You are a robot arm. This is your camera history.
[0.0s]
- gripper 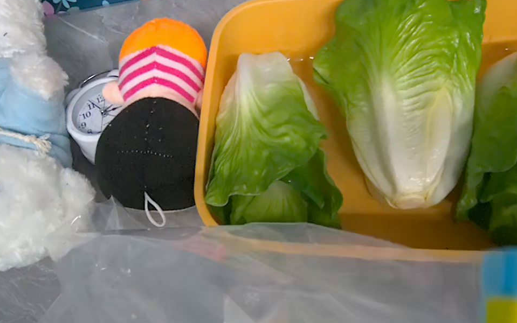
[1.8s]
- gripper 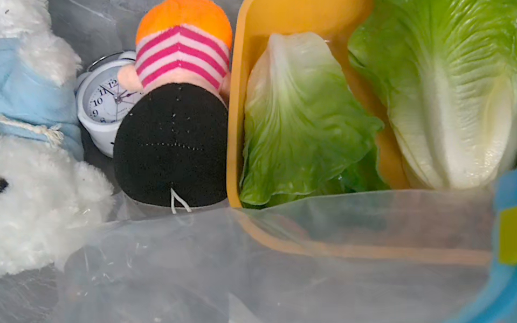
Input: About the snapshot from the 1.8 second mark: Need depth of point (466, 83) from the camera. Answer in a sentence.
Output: In camera coordinates, point (466, 83) has a depth of 28.0cm.
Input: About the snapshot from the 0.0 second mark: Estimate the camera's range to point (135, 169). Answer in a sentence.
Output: Looking through the camera, point (135, 169) is about 30.3cm away.
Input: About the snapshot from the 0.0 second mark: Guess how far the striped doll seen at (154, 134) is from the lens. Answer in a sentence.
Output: The striped doll seen at (154, 134) has a depth from the camera of 30.7cm.
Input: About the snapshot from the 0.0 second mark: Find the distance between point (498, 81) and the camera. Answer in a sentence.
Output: Point (498, 81) has a depth from the camera of 34.1cm.
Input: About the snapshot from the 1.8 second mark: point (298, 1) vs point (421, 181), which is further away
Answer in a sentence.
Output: Of point (298, 1) and point (421, 181), the more distant from the viewpoint is point (298, 1).
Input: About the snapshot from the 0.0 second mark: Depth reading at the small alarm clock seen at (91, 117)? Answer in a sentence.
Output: Along the camera's viewing axis, the small alarm clock seen at (91, 117) is 38.7cm out.
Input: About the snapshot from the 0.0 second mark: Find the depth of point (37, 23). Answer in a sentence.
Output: The distance between the lens and point (37, 23) is 38.7cm.
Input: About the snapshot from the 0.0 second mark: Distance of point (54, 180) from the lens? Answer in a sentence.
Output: The estimated depth of point (54, 180) from the camera is 32.5cm.
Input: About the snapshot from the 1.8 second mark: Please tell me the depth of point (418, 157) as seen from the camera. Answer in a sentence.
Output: The distance from the camera to point (418, 157) is 29.0cm.
